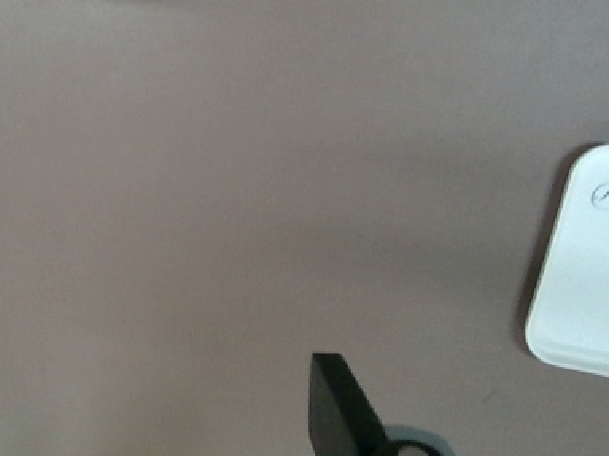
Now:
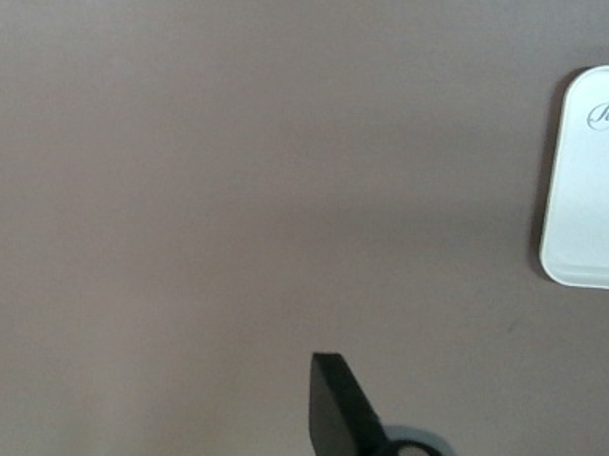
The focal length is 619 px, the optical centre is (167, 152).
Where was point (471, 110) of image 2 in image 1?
[472, 172]
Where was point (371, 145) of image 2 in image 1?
[365, 195]
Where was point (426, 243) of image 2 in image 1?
[410, 302]
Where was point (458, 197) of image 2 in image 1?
[448, 260]
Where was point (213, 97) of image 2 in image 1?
[209, 126]
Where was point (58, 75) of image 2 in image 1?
[52, 84]
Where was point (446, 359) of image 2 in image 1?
[415, 423]
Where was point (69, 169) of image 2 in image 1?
[53, 181]
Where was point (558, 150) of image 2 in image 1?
[557, 224]
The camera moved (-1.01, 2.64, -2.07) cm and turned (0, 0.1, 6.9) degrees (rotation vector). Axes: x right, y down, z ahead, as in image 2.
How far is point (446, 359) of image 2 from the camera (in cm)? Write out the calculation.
In image 1: (415, 423)
Lens distortion: small
With the camera's turn undone = (415, 423) rotated by (0, -0.1, -6.9) degrees = (444, 391)
Parallax in y = 391 − 359 = 32 px
Pixels from centre = 391 − 152 = 239 px
Depth = (focal length × move down − pixels from centre × move ahead) ÷ parallax = (619 × 2.64 − 239 × (-2.07)) ÷ 32 = (1634.16 − (-494.73)) ÷ 32 = 2128.89 ÷ 32 = 66.5 cm
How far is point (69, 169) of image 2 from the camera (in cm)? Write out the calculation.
In image 1: (53, 181)
Lens distortion: small
With the camera's turn undone = (53, 181) rotated by (0, -0.1, -6.9) degrees = (56, 195)
Parallax in y = 195 − 169 = 26 px
Pixels from centre = 195 − 152 = 43 px
Depth = (focal length × move down − pixels from centre × move ahead) ÷ parallax = (619 × 2.64 − 43 × (-2.07)) ÷ 26 = (1634.16 − (-89.01)) ÷ 26 = 1723.17 ÷ 26 = 66.3 cm
